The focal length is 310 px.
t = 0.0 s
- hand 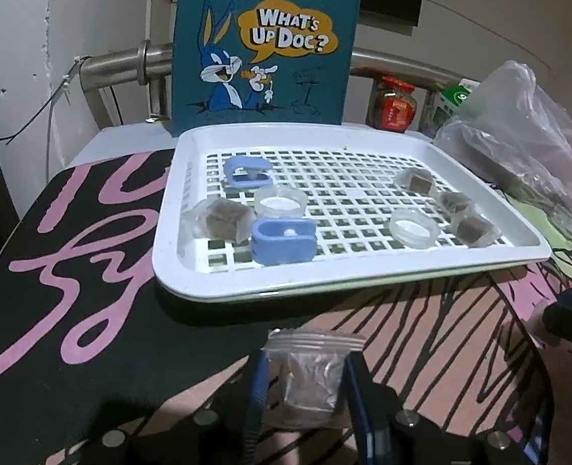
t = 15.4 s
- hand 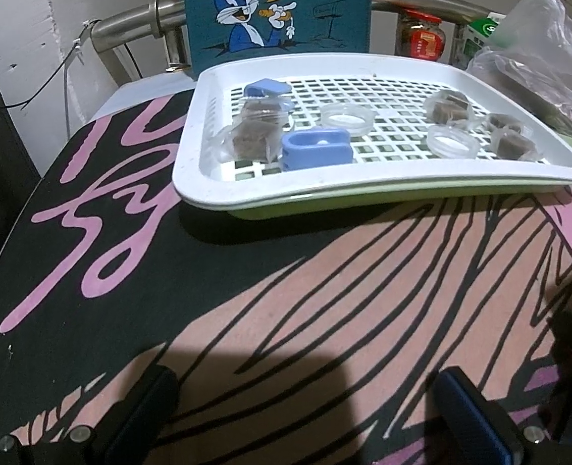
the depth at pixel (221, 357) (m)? 0.116
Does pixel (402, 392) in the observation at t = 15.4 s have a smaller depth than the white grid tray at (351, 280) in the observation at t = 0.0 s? yes
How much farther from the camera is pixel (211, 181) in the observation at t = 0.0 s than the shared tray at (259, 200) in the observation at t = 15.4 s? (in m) 0.146
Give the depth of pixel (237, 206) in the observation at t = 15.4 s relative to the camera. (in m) 0.130
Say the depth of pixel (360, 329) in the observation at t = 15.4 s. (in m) 0.121
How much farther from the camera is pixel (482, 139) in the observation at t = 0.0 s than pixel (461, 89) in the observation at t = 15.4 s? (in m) 0.079
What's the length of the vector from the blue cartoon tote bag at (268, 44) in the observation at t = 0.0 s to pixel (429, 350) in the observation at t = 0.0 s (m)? 0.428
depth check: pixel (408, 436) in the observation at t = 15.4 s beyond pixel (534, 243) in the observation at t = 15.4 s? no
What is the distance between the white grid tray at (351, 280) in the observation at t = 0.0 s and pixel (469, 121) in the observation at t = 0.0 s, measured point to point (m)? 0.440
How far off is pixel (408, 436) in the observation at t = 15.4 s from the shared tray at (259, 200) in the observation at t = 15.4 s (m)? 0.110
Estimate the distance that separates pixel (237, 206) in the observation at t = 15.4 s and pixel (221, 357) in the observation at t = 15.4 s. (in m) 0.062
